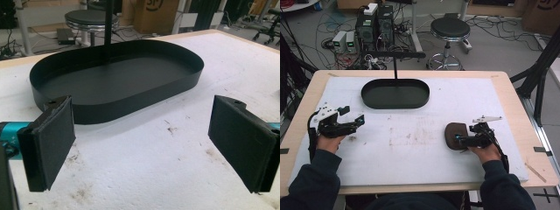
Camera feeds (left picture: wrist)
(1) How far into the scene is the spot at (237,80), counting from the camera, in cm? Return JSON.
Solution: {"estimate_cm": 38.5}
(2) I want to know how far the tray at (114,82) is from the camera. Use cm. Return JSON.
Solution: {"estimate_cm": 30.4}
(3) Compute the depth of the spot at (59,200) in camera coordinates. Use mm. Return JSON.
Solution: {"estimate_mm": 149}
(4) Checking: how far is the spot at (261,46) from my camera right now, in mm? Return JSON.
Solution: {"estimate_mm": 639}
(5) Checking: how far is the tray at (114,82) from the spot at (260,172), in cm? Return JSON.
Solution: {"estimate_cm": 25.3}
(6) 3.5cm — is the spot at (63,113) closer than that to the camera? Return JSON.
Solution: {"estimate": false}
